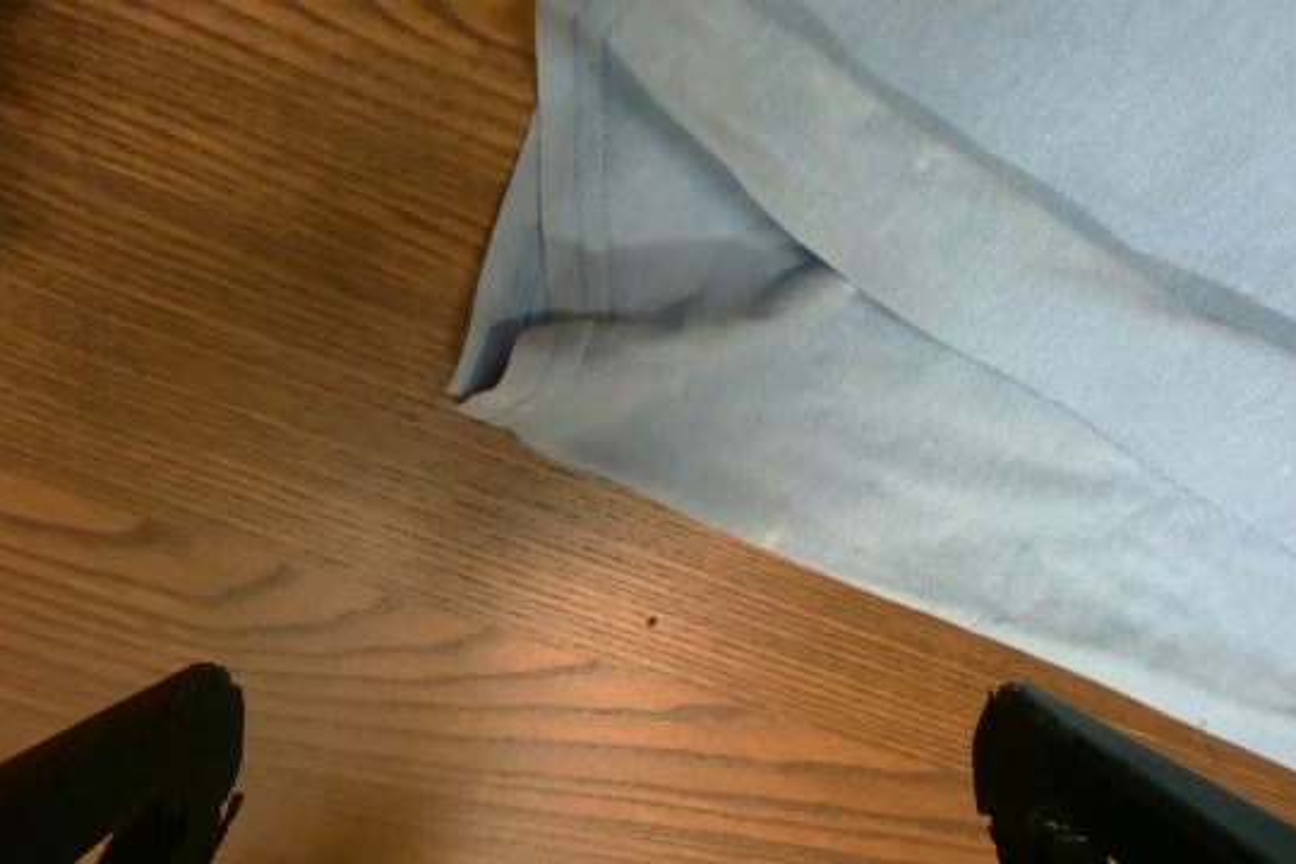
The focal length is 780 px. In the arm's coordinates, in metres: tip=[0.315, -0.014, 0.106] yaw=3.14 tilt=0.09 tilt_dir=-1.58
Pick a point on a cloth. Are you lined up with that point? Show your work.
Cloth: pixel (930, 301)
Spot straight below the gripper: (611, 412)
Offset right in the image ≈ 0.076 m
Offset up in the image ≈ 0.029 m
Image right, in the arm's axes = (cos(yaw), sin(yaw)) = (cos(3.14), sin(3.14)) = (-1.000, 0.002)
Image up, in the arm's axes = (-sin(yaw), cos(yaw)) = (-0.002, -1.000)
Move = offset right × image right + offset up × image up = 0.076 × (-1.000, 0.002) + 0.029 × (-0.002, -1.000) = (-0.076, -0.029) m
Target = tip + move = (0.315, -0.014) + (-0.076, -0.029) = (0.239, -0.043) m
Distance to move = √((-0.076)² + (-0.029)²) = 0.081 m
Lined up (within 0.02 m)? 0.081 ≥ 0.02, so no
